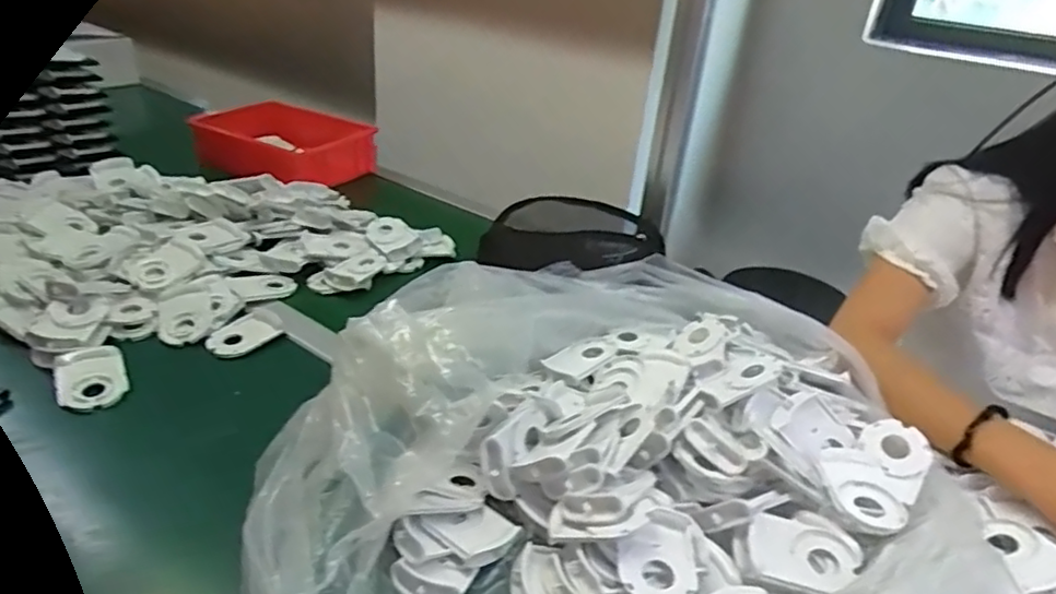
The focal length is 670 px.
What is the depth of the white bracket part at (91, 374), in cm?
66.9
